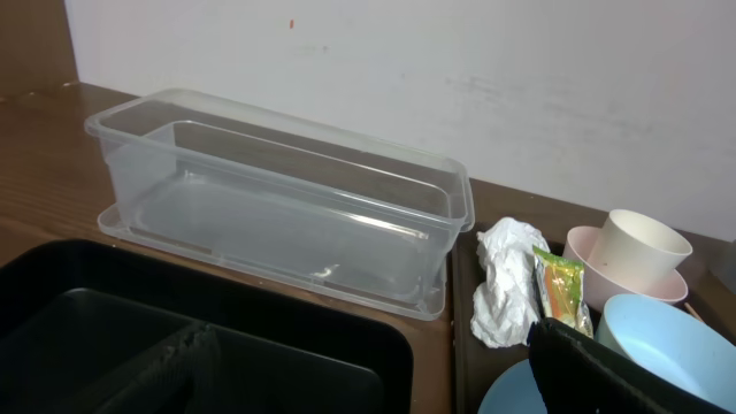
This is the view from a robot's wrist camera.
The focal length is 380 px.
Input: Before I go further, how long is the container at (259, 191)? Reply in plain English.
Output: Estimated 29.4 cm.
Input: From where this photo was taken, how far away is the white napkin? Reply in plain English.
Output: The depth is 32.7 cm.
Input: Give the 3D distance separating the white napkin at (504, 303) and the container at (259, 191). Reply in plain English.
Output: It comes to 23.0 cm.
